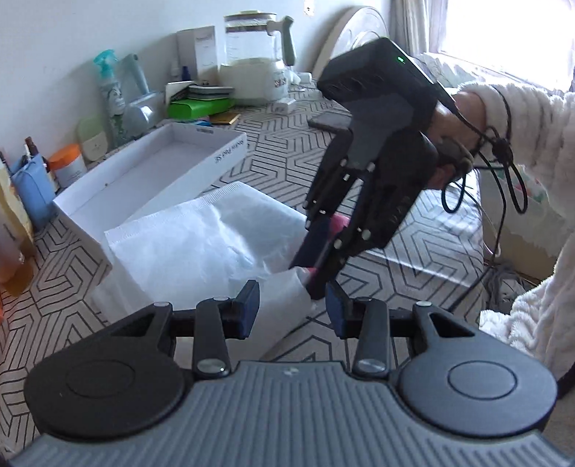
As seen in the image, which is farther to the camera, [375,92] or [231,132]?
[231,132]

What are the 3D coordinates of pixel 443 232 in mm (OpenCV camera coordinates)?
(190, 0, 292)

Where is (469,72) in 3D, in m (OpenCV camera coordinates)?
(1.393, -1.214, 1.457)

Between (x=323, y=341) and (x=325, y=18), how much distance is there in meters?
1.404

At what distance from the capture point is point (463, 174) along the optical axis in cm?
22.6

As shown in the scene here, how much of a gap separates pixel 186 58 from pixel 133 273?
1.872 feet

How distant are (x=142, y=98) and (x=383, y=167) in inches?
19.65

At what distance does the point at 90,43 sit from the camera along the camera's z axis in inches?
12.80

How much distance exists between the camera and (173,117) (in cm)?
48.1

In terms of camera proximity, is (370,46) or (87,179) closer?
(370,46)

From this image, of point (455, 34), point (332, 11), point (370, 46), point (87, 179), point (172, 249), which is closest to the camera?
point (370, 46)

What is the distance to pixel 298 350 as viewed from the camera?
200 mm

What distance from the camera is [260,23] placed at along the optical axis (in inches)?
18.79

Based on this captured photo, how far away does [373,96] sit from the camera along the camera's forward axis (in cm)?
18.9

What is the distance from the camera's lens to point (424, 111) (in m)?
0.168

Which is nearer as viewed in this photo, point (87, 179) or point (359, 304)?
point (359, 304)

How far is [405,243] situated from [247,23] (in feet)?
1.860

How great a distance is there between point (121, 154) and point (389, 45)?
41.8 centimetres

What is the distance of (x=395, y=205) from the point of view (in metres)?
0.168

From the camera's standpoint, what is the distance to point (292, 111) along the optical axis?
57.2 centimetres

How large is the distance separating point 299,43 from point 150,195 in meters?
0.982

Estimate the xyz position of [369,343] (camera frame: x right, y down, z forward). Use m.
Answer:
(0.023, 0.032, 0.072)

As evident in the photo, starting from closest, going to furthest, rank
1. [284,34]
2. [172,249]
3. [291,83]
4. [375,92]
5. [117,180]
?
[375,92], [172,249], [117,180], [284,34], [291,83]
